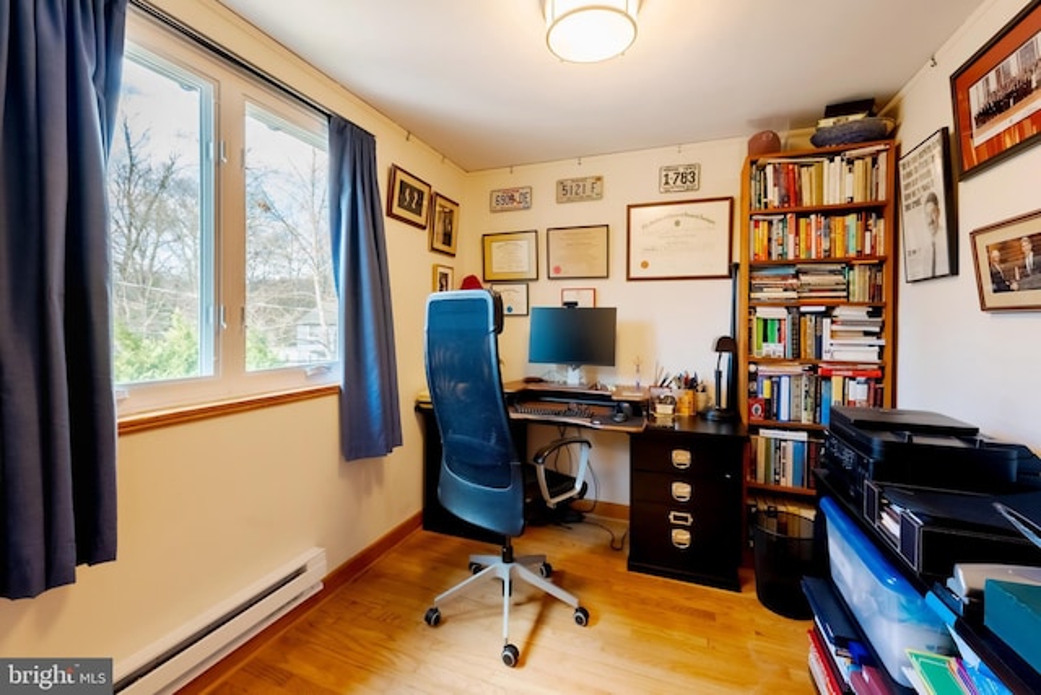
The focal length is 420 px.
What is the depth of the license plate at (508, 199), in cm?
293.0
